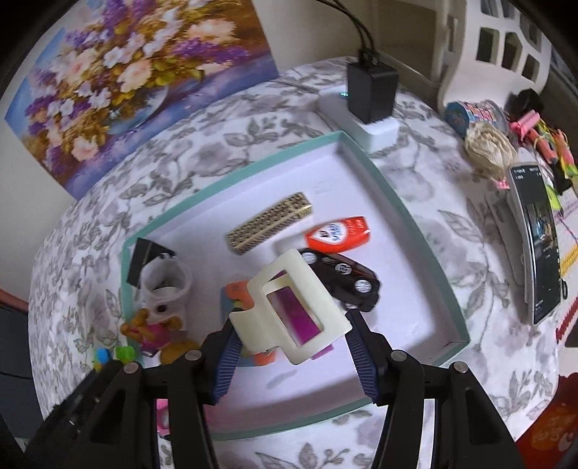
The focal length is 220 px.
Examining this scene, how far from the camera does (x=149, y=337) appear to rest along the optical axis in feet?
0.482

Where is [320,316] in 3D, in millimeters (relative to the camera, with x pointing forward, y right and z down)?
(96, 12, 28)

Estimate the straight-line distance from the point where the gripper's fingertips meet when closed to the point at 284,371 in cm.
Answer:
7.1

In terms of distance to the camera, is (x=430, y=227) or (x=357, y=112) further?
(x=357, y=112)

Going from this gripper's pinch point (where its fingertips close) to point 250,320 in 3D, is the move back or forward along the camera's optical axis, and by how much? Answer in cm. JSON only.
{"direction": "back", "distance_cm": 2.5}

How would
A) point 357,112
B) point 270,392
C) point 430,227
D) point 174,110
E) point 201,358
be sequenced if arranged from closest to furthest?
1. point 201,358
2. point 270,392
3. point 430,227
4. point 357,112
5. point 174,110

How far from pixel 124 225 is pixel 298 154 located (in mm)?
278

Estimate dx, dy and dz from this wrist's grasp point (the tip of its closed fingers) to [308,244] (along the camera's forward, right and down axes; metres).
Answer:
(0.048, 0.011, -0.044)

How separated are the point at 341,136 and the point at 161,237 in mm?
238

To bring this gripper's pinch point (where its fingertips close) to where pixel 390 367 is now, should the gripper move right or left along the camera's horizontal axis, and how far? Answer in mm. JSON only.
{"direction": "right", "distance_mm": 36}

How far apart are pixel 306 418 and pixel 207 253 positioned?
0.593 feet

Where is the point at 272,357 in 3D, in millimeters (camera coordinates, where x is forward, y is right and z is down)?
(165, -17, 84)

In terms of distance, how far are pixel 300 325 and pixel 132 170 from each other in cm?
42.8

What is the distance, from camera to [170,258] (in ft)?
0.645

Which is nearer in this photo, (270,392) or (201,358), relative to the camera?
(201,358)

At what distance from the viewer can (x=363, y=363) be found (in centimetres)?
8.3

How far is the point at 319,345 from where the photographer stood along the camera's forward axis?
0.305 feet

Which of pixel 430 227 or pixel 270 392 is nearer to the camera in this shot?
pixel 270 392

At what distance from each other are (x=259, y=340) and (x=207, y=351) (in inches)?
1.07

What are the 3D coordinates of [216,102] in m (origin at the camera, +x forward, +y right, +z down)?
(0.333, -0.147, -0.289)

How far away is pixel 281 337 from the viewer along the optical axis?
0.099m

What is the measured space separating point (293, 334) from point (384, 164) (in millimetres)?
205

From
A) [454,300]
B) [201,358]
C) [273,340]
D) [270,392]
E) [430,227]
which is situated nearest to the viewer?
[201,358]

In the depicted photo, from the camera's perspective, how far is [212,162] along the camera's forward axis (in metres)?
0.267

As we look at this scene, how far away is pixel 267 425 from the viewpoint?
0.146 metres

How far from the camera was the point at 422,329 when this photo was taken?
0.154m

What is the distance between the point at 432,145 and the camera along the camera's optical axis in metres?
0.214
